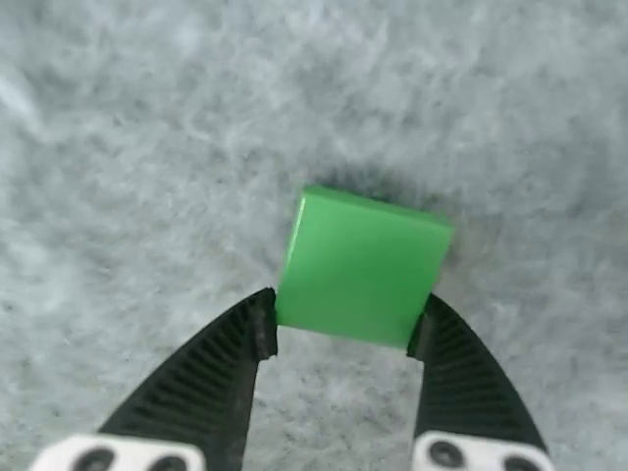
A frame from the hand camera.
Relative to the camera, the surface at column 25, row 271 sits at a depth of 135 mm.
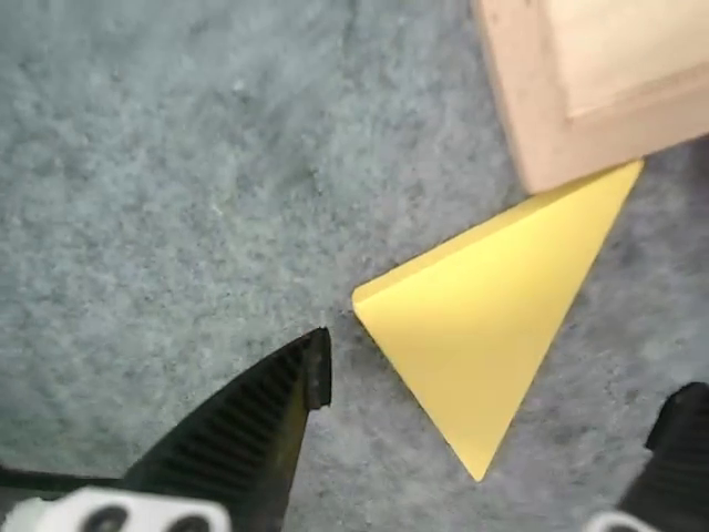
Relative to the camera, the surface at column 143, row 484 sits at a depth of 78 mm.
